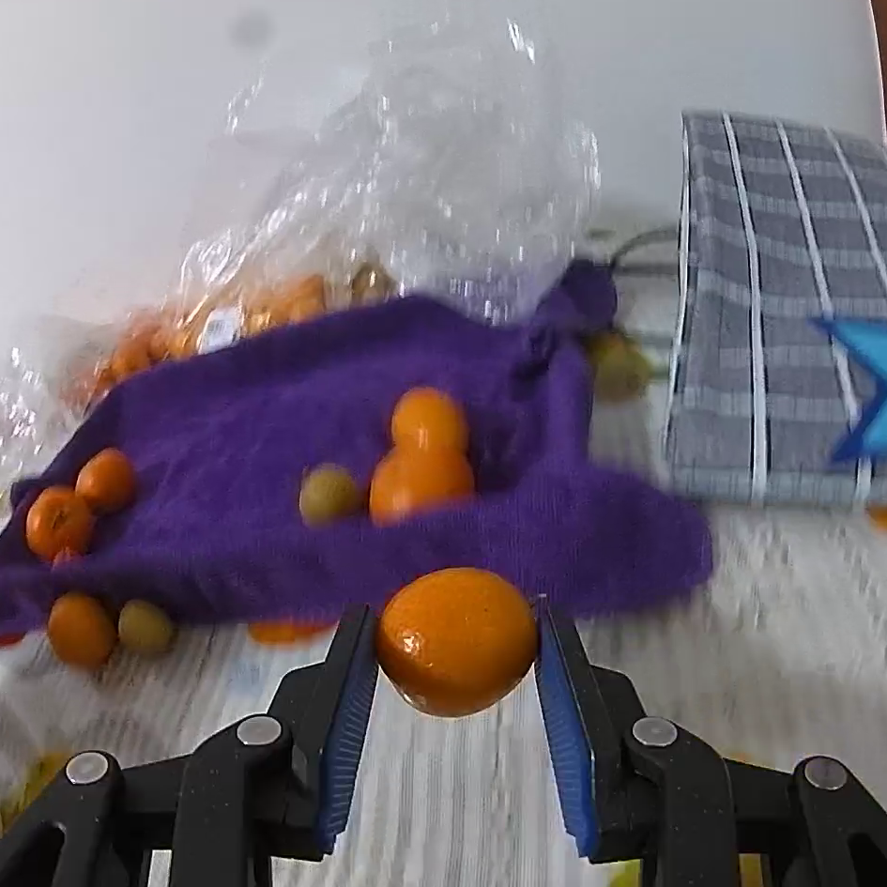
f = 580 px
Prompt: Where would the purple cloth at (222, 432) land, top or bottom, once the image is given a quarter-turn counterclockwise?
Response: Bottom

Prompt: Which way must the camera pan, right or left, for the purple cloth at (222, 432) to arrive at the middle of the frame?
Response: Left

